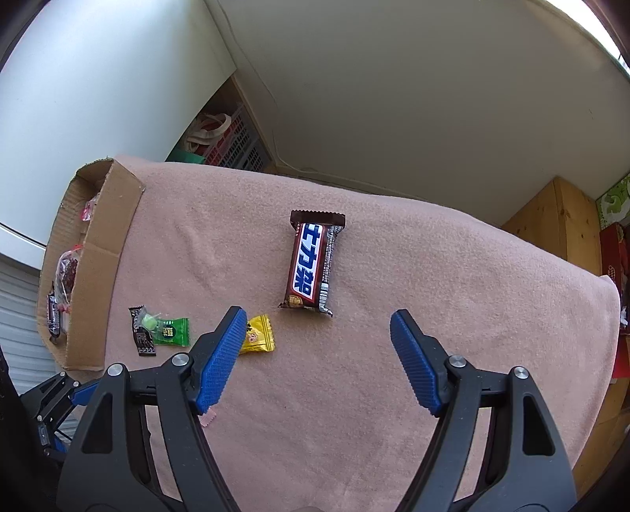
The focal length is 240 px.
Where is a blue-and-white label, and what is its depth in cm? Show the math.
Location: (309, 251)
Endpoints: (301, 295), (313, 224)
Apparent size = sqrt((313 - 301)**2 + (295 - 224)**2) = 72 px
True size ~ 5.2 cm
Depth = focal length * true size / apparent size = 240 * 5.2 / 72 = 17.3 cm
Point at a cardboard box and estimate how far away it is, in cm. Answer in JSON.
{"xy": [108, 249], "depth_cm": 20.4}
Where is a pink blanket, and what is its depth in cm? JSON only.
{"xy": [320, 422], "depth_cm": 14.7}
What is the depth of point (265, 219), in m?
0.204
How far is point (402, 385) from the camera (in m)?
0.146
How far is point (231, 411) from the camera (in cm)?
15.8
